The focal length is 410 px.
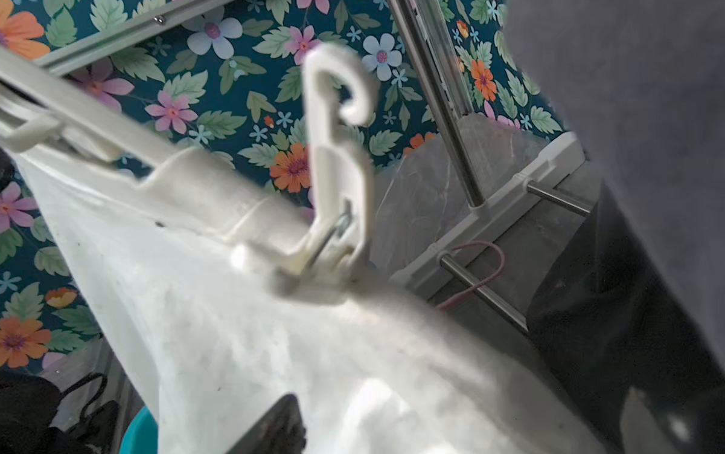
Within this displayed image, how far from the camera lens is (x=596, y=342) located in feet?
1.02

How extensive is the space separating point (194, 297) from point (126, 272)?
0.04 metres

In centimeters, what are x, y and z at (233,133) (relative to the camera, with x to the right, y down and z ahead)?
(-23.1, -16.9, 82.5)

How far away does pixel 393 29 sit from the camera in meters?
0.82

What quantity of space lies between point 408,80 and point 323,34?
20.1 centimetres

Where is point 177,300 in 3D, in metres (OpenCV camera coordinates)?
(-0.087, 0.032, 0.231)

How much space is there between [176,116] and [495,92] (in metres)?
0.58

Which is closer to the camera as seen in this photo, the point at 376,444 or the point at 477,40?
the point at 376,444

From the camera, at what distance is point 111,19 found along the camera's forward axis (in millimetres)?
703

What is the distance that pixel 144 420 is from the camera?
1.522 ft

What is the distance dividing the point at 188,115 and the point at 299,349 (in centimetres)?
68.7

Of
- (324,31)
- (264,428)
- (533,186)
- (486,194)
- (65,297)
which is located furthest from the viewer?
(65,297)

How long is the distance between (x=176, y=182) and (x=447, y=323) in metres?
0.07

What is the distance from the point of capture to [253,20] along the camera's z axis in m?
0.75

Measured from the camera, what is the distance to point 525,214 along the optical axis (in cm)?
54.7

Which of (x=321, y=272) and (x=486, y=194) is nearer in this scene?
(x=321, y=272)

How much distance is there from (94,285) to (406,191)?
0.54 metres

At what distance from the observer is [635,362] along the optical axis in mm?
276

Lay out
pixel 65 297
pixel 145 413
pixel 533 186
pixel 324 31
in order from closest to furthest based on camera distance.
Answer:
pixel 145 413
pixel 533 186
pixel 324 31
pixel 65 297

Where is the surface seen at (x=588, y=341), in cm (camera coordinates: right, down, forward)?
(18.9, 9.0, 31.8)

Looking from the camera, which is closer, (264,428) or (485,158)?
(264,428)

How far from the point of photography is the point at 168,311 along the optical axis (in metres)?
0.23

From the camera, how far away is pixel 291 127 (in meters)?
0.85
